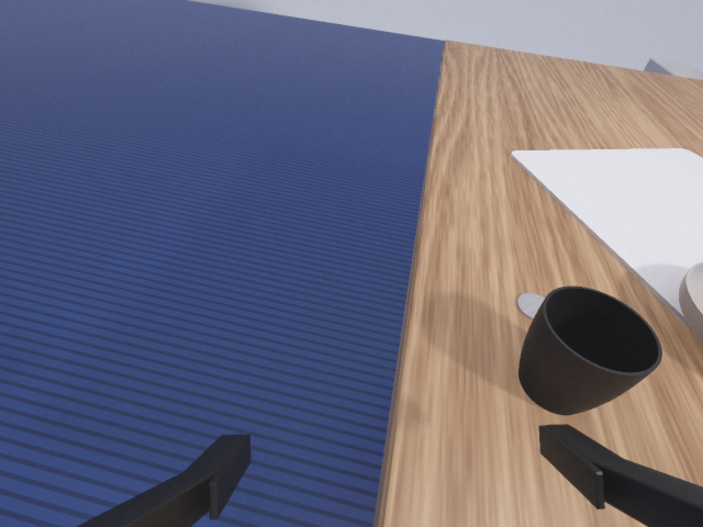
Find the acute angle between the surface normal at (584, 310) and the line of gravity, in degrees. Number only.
86
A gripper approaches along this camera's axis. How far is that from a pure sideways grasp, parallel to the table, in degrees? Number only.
42
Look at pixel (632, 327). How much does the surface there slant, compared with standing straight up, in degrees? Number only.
2
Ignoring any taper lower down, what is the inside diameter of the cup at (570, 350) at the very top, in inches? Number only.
2
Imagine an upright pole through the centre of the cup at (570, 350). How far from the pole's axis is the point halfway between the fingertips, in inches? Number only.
4
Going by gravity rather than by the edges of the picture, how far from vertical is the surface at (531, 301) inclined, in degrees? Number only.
90
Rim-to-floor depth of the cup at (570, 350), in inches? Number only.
2
